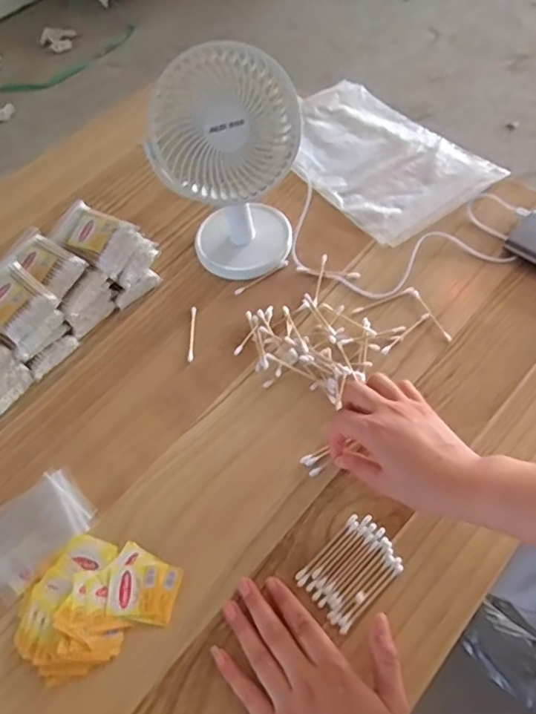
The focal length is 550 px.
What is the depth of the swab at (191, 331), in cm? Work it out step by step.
Edge pixels: (194, 306), (189, 363)
Actual size ≈ 6.3 cm
Size in the image = √((194 - 189)² + (363 - 306)²) = 57 px
Distance = focal length · actual size / size in the image = 550 · 6.3 / 57 = 60.8 cm
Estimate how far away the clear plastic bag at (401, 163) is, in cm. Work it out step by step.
Edge pixels: (299, 101), (470, 200)
Actual size ≈ 26.1 cm
Size in the image = √((470 - 299)² + (200 - 101)²) = 198 px
Distance = focal length · actual size / size in the image = 550 · 26.1 / 198 = 72.5 cm
